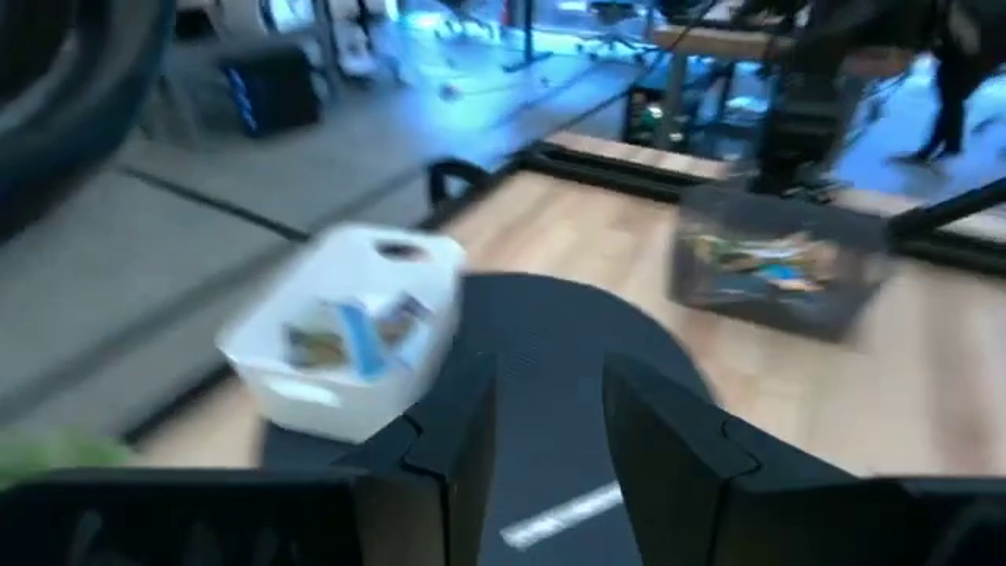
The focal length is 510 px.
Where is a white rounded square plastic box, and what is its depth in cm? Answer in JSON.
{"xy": [337, 406], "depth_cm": 37.1}
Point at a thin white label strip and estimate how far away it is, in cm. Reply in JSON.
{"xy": [539, 527], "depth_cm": 34.7}
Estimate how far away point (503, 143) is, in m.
3.149
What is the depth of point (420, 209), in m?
2.514
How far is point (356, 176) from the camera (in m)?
2.833
